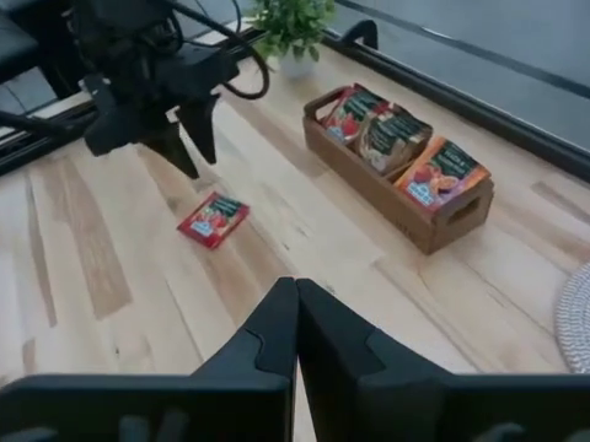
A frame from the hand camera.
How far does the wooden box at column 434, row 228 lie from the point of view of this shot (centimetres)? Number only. 38.7
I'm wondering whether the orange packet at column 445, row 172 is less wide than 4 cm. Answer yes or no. no
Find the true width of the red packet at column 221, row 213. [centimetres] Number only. 7.4
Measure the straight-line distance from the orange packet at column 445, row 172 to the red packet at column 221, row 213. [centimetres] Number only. 26.5
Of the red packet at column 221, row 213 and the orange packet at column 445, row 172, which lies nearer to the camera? orange packet
